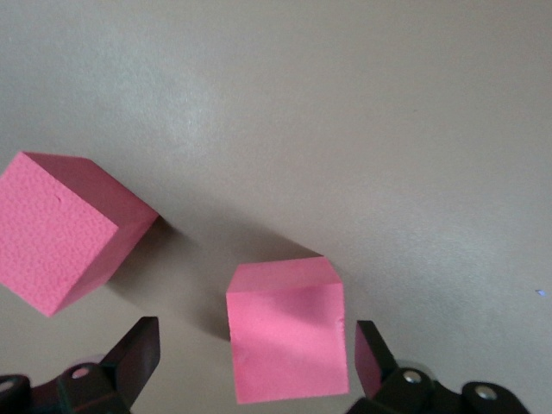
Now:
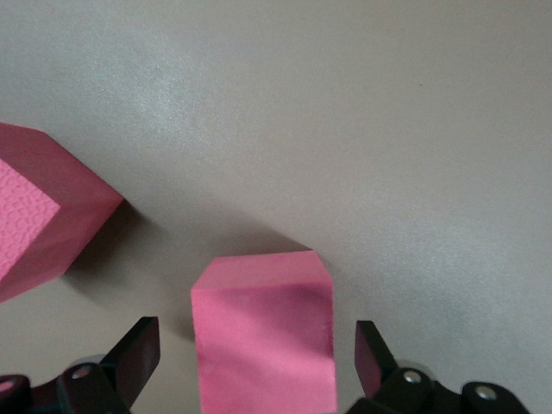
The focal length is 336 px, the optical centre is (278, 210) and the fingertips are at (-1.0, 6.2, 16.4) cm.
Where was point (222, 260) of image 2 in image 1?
[247, 267]
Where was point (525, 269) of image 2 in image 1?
[511, 269]
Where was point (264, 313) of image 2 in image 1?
[286, 312]
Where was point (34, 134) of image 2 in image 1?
[84, 162]
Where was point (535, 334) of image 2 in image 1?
[520, 326]
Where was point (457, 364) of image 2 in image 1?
[453, 354]
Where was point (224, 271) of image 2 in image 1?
[250, 276]
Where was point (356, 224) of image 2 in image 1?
[361, 233]
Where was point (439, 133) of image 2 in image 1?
[433, 151]
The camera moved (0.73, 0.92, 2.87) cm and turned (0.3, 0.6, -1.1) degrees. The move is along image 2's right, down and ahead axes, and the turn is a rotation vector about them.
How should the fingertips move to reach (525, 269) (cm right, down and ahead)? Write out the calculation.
In image 1: (511, 269)
Lens distortion: small
Without the rotation = (511, 269) rotated by (-0.3, -0.6, 1.1) degrees = (505, 275)
Parallax in x = 505 - 525 = -20 px
Pixels from centre = 505 - 278 = 227 px
Depth = (focal length · move right - pixels from centre · move ahead) / parallax = (336 · 0.73 - 227 · 2.87) / (-20) = (245.28 - 651.49) / (-20) = -406.21 / (-20) = 20.3 cm
Right of the camera ≈ 15.1 cm
Down from the camera ≈ 3.6 cm
Offset = (right, down, depth) - fingertips = (15.1, 3.6, 20.3) - (-1.0, 6.2, 16.4) = (16.1, -2.6, 3.9) cm
Between the fingers? no
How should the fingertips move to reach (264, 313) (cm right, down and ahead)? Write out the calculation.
In image 1: (286, 312)
Lens distortion: small
Without the rotation = (286, 312) rotated by (-0.3, -0.6, 1.1) degrees = (281, 314)
Parallax in x = 281 - 264 = 17 px
Pixels from centre = 281 - 278 = 3 px
Depth = (focal length · move right - pixels from centre · move ahead) / parallax = (336 · 0.73 - 3 · 2.87) / 17 = (245.28 - 8.61) / 17 = 236.67 / 17 = 13.9 cm
Right of the camera = (x - centre x) · depth / focal length = (264 - 278) · 13.9 / 336 = -0.6 cm
Down from the camera = (y - centre y) · depth / focal length = (313 - 210) · 13.9 / 336 = 4.3 cm
Offset = (right, down, depth) - fingertips = (-0.6, 4.3, 13.9) - (-1.0, 6.2, 16.4) = (0.4, -1.9, -2.5) cm
Between the fingers? no
